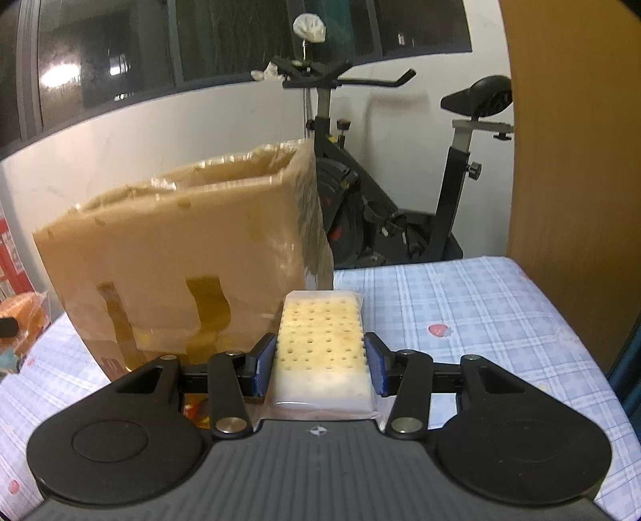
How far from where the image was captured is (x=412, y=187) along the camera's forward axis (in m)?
1.206

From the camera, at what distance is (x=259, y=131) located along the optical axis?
1.308 meters

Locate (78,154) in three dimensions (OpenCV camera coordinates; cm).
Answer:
(-91.3, -42.3, 80.4)

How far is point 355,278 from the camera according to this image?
473mm

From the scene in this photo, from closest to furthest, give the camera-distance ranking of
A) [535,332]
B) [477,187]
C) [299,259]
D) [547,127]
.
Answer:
[299,259]
[535,332]
[547,127]
[477,187]

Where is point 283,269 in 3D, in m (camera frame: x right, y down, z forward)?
(-0.023, 0.002, 0.196)

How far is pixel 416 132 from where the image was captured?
1080 mm

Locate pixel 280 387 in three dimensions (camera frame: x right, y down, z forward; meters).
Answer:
(-0.015, 0.048, 0.112)

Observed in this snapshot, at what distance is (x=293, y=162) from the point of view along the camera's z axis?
8.60 inches

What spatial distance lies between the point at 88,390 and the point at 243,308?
30.9 centimetres

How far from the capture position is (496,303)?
35.0 cm

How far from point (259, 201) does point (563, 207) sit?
0.446 meters

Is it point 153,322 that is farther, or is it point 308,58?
point 308,58

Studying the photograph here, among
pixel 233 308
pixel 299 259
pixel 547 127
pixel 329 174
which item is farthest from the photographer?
pixel 329 174

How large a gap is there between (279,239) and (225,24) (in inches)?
65.58

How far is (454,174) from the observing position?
30.71 inches

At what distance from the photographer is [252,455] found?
0.155 feet

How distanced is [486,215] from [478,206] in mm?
48

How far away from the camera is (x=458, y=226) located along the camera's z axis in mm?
1106

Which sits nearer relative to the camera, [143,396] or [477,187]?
[143,396]

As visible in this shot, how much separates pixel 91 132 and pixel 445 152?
1.374 meters

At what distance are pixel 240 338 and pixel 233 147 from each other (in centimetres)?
122.5

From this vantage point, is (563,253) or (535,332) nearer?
(535,332)
